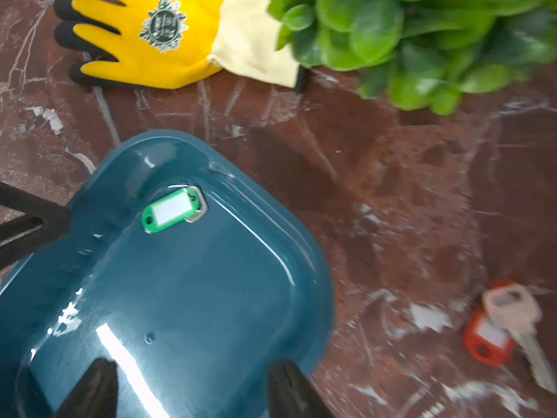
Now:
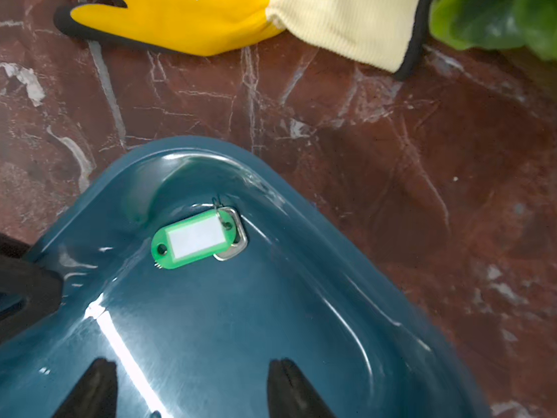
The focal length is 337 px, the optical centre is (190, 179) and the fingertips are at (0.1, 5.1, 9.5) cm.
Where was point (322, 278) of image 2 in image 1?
[259, 227]
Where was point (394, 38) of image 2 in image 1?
[290, 67]
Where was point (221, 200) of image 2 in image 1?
[187, 181]
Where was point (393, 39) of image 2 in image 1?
[289, 67]
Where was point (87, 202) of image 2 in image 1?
[95, 178]
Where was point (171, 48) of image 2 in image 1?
[150, 85]
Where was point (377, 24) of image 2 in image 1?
[279, 59]
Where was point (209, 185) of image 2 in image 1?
[178, 169]
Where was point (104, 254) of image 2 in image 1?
[108, 225]
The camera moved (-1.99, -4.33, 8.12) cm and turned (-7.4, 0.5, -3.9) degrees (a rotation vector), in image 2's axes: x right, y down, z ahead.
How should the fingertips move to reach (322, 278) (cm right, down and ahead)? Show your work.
Same point in image 1: (259, 227)
Lens distortion: small
With the camera's turn undone = (259, 227) rotated by (7.4, -0.5, 3.9) degrees = (253, 188)
Disparity in y = 188 − 278 = -90 px
Pixels from centre = 188 − 179 = 9 px
Depth = (focal length × move down − pixels from centre × move ahead) ÷ disparity = (337 × (-4.33) − 9 × 8.12) ÷ (-90) = (-1459.21 − 73.08) ÷ (-90) = -1532.29 ÷ (-90) = 17.0 cm
Right of the camera ≈ 6.7 cm
Down from the camera ≈ 4.7 cm
From the fingertips = (right, down, depth) − fingertips = (6.7, 4.7, 17.0) − (0.1, 5.1, 9.5) = (6.6, -0.4, 7.5) cm
Would the fingertips close on that exact spot? no
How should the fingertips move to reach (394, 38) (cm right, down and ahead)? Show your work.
Same point in image 1: (290, 67)
Lens distortion: small
With the camera's turn undone = (290, 67) rotated by (7.4, -0.5, 3.9) degrees = (301, 24)
Disparity in x = 301 − 394 = -93 px
Pixels from centre = 301 − 190 = 111 px
Depth = (focal length × move right − pixels from centre × move ahead) ÷ disparity = (337 × (-1.99) − 111 × 8.12) ÷ (-93) = (-670.63 − 901.32) ÷ (-93) = -1571.95 ÷ (-93) = 16.9 cm
Right of the camera ≈ 10.3 cm
Down from the camera ≈ -6.6 cm
From the fingertips = (right, down, depth) − fingertips = (10.3, -6.6, 16.9) − (0.1, 5.1, 9.5) = (10.2, -11.7, 7.4) cm
Would the fingertips close on that exact spot? no
